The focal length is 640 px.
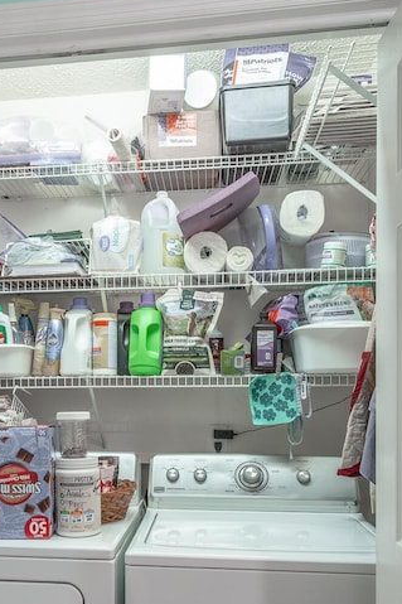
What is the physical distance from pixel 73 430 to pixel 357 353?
3.13ft

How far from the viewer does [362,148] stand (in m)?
2.39

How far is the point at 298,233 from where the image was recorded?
7.67ft

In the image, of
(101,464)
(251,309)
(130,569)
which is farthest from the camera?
(251,309)

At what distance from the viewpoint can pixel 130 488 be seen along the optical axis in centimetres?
204

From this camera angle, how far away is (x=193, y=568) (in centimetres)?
152

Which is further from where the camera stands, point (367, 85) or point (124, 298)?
point (124, 298)

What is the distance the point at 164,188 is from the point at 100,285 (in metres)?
0.48

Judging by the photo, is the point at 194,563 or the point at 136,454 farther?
the point at 136,454

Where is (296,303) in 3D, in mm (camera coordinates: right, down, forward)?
(328, 16, 2332)

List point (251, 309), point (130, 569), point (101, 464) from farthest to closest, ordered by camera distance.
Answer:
1. point (251, 309)
2. point (101, 464)
3. point (130, 569)

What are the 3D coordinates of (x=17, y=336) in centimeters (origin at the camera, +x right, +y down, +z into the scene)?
(-69, 13, 235)

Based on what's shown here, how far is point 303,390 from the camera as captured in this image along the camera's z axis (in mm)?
2199

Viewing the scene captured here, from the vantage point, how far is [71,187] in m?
2.50

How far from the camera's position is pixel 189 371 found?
225 centimetres

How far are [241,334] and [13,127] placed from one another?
1132 millimetres

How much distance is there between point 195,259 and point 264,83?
1.90 feet

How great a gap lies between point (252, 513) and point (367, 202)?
1265 millimetres

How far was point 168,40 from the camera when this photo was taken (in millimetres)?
1513

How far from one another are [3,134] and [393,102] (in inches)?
57.6

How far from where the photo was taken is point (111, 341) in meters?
2.31

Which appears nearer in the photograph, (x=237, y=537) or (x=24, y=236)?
(x=237, y=537)

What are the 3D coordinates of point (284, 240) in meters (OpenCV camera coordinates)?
(0.29, -0.21, 2.42)
